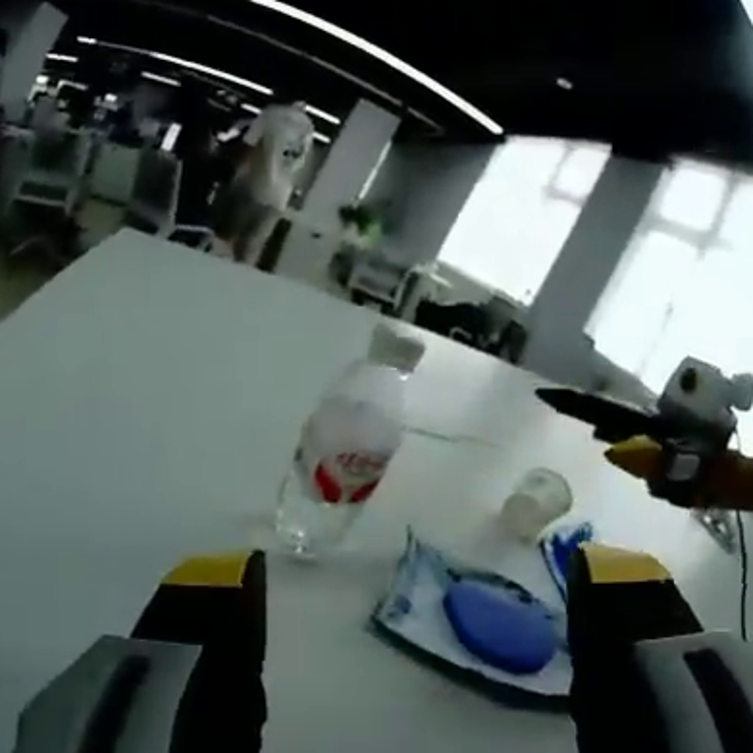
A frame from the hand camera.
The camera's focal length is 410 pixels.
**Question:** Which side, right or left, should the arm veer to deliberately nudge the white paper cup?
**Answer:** right

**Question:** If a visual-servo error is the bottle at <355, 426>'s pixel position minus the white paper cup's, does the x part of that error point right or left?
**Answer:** left

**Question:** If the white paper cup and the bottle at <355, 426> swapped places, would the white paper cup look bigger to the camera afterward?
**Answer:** yes

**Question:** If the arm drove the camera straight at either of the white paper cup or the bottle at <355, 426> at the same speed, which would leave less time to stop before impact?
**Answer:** the bottle

